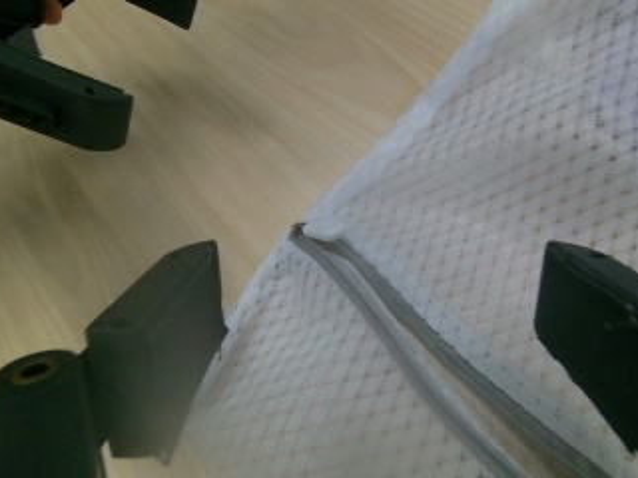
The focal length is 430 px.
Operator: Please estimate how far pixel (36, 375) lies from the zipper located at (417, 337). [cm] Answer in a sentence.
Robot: It comes to 11.5 cm.
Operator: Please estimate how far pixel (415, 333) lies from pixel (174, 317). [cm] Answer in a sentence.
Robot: It comes to 9.7 cm.
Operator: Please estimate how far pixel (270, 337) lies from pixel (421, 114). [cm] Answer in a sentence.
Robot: It comes to 11.0 cm.
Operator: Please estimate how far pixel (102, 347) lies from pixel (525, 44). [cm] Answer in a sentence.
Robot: It comes to 17.3 cm.
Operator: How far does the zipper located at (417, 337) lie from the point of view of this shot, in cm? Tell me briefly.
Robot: About 15.0 cm from the camera.
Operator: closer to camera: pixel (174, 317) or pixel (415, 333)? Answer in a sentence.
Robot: That would be pixel (174, 317).
